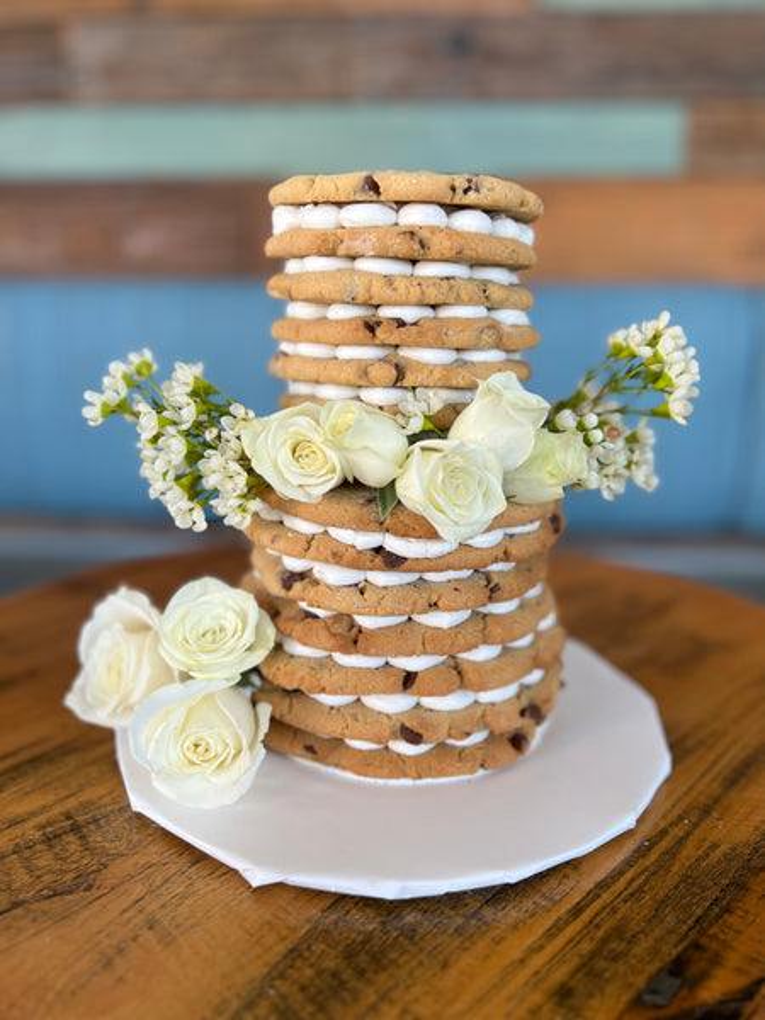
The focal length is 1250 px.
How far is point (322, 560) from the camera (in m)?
0.64
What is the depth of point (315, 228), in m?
0.64
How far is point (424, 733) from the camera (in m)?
0.65
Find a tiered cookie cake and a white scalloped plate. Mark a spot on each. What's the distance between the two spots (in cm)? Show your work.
Tiered cookie cake: at (391, 580), depth ≈ 63.6 cm
White scalloped plate: at (439, 818), depth ≈ 62.3 cm
Difference across the image ≈ 12.0 cm
Depth difference = 63.6 - 62.3 = 1.3 cm
Distance = √(difference across the image² + depth difference²) = √(12.0² + 1.3²) = 12.1 cm
